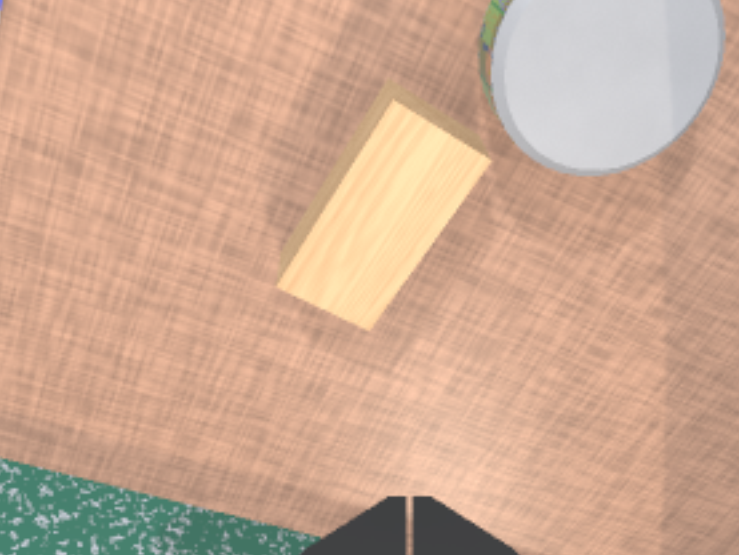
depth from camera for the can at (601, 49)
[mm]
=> ~247mm
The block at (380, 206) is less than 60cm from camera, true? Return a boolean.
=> True
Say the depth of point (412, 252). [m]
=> ~0.290m
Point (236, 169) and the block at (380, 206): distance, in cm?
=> ~6.5cm
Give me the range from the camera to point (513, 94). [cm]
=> ~25.4cm
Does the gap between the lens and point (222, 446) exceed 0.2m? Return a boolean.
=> True
